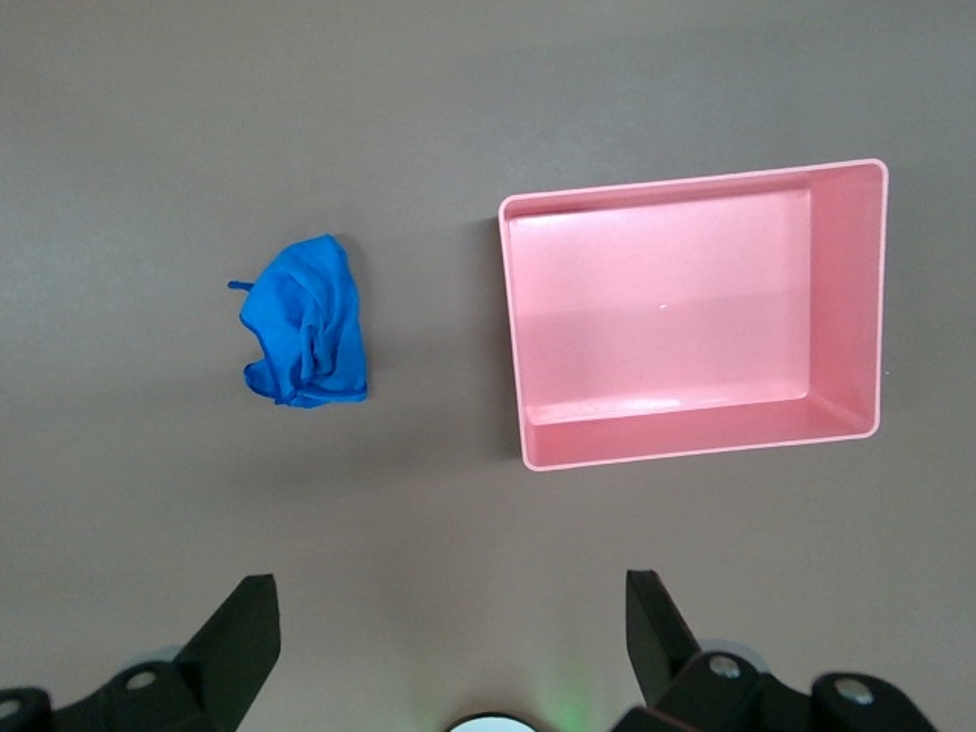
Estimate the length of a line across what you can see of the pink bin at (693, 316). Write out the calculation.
Actual size ≈ 33.1 cm
Opposite edges: (513, 334), (880, 297)
Apparent size = √((880 − 513)² + (334 − 297)²) = 369 px
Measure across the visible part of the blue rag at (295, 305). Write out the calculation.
Actual size ≈ 15.8 cm
Opposite edges: (285, 248), (313, 406)
Apparent size = √((313 − 285)² + (406 − 248)²) = 160 px
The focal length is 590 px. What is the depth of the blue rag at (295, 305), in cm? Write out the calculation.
Distance from the camera = focal length × actual size ÷ apparent size = 590 × 15.8 ÷ 160 = 58.3 cm
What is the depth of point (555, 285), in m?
0.594
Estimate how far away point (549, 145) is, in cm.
56.5
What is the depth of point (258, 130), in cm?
56.3
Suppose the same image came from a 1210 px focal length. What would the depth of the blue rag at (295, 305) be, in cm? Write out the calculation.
Distance from the camera = focal length × actual size ÷ apparent size = 1210 × 15.8 ÷ 160 = 119.5 cm
